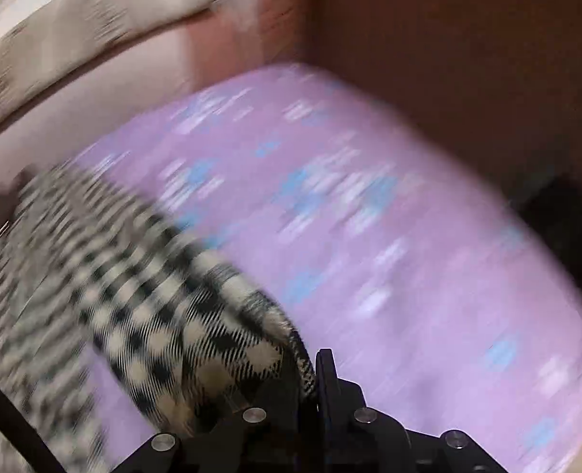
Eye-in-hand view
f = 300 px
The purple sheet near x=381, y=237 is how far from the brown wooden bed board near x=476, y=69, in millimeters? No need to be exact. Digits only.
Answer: 236
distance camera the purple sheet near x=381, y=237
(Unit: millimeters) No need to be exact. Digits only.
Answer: 221
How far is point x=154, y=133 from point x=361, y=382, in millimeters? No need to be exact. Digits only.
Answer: 433
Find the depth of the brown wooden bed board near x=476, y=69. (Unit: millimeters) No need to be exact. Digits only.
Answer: 242
